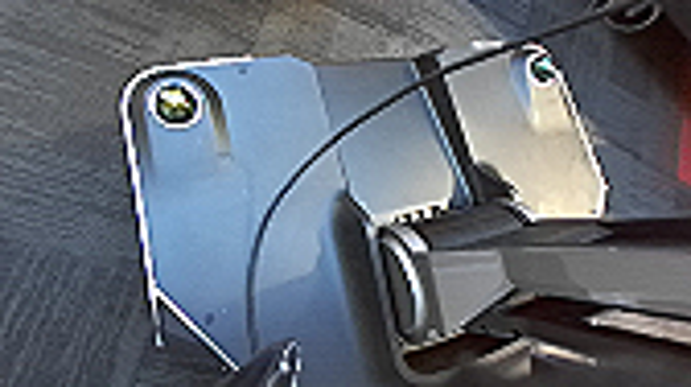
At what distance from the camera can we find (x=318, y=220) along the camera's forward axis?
424mm

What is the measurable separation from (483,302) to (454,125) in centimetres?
30.7

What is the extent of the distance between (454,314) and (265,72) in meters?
0.344

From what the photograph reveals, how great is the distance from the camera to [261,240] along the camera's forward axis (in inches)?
15.69

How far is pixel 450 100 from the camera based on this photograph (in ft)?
1.735

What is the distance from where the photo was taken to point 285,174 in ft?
1.393

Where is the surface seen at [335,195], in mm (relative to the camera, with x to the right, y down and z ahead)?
(-6, -10, 436)

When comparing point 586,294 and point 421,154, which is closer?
point 586,294

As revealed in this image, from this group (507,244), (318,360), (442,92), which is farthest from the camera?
(442,92)

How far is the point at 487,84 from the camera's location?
1.814 ft

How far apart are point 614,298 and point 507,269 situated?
0.067 m

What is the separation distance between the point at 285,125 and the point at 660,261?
0.361 meters

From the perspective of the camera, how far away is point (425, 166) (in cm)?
51.8

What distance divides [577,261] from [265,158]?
0.316 m

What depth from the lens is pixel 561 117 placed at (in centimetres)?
58.5

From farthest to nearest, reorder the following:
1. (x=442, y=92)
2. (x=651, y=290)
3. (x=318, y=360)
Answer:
(x=442, y=92) → (x=318, y=360) → (x=651, y=290)

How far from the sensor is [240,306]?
1.238 feet

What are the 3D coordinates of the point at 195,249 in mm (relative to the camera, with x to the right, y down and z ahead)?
(-148, 46, 376)

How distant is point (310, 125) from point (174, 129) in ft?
0.500

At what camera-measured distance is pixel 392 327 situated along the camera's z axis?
385 mm

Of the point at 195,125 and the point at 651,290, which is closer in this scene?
the point at 651,290

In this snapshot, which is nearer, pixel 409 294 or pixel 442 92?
pixel 409 294

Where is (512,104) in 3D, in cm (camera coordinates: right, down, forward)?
(26.0, -15.0, 55.8)
